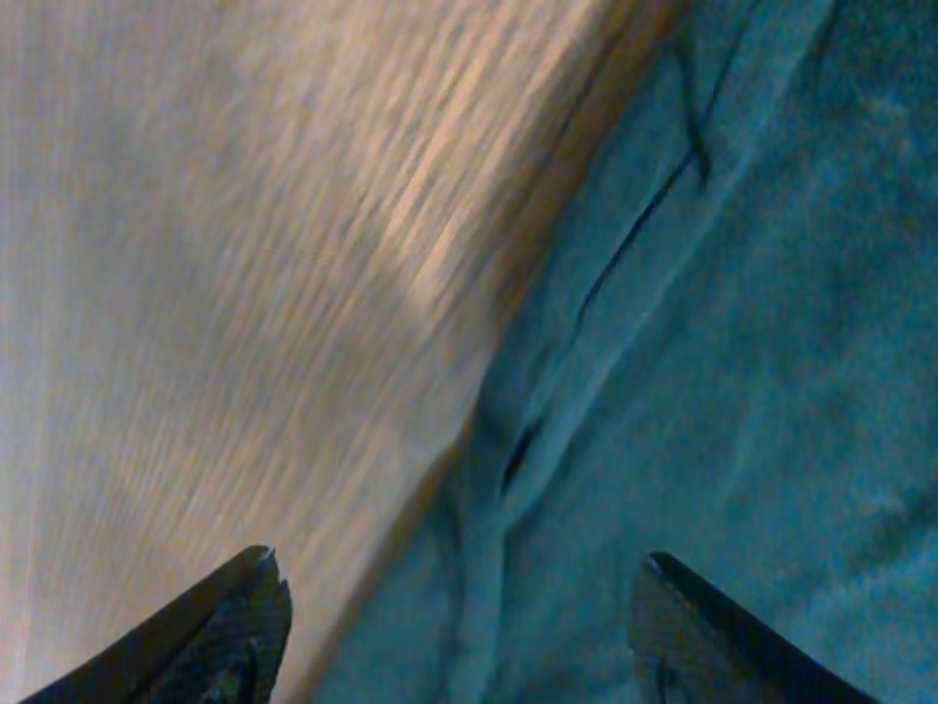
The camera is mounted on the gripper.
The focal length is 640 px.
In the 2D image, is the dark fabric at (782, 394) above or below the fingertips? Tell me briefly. The dark fabric at (782, 394) appears above the fingertips in the 2D image.
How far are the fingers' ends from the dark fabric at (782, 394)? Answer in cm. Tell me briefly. The Euclidean distance from the gripper fingertips to the dark fabric at (782, 394) is 7.4 cm.
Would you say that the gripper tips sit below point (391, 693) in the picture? No.
